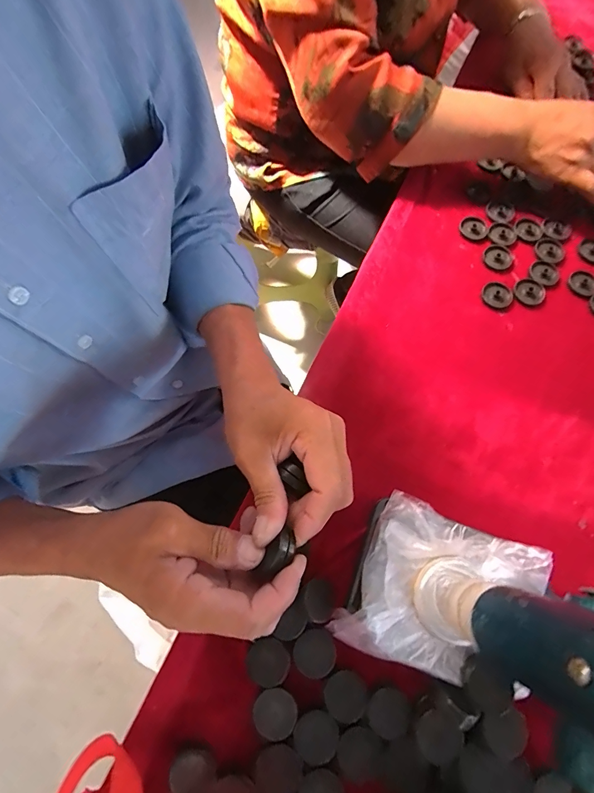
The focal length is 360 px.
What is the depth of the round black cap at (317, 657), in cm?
28.7
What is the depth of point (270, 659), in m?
0.280
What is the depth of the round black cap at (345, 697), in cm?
27.9
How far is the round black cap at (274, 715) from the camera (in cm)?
27.4
